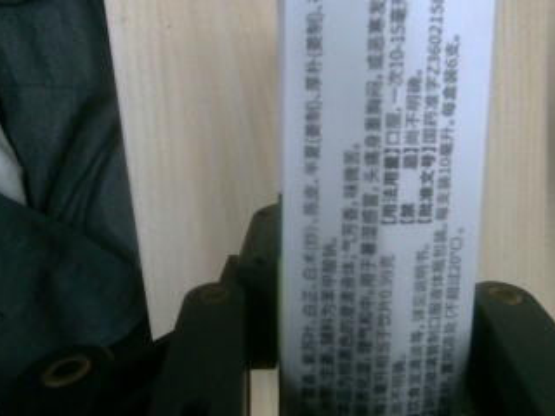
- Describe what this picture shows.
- A black gripper is at a white medicine box printed with Chinese text, above a light wooden surface with dark fabric on the left.
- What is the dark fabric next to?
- The dark fabric is next to a light wooden surface.
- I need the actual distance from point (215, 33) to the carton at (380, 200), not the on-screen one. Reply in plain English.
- approx 10.2 centimetres
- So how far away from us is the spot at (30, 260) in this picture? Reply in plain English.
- Depth: 21.9 centimetres.
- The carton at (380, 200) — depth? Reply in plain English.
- About 5.8 centimetres from the camera.
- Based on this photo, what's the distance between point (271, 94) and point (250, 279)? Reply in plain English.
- Close to 7.9 centimetres.
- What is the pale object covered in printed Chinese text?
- A medicine box
